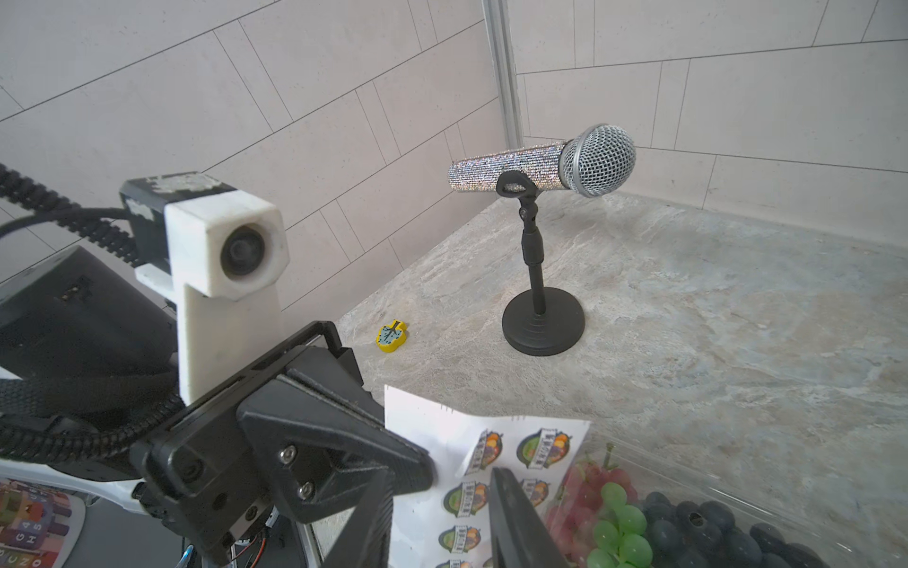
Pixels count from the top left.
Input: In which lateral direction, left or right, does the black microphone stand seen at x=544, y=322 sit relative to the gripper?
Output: right
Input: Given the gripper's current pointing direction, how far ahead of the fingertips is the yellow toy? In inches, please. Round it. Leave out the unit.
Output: 15
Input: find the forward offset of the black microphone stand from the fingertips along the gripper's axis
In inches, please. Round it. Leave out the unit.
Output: 13
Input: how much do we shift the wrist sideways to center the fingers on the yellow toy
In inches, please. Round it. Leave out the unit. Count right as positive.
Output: -3
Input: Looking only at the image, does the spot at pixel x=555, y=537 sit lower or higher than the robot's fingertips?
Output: lower
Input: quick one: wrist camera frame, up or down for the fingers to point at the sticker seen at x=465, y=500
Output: down
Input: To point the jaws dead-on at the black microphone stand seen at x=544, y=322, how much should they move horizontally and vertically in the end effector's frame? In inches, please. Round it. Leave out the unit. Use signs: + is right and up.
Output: 6, -5
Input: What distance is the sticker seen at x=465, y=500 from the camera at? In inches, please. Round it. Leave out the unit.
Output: 5
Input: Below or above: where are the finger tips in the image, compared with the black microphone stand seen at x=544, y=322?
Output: below
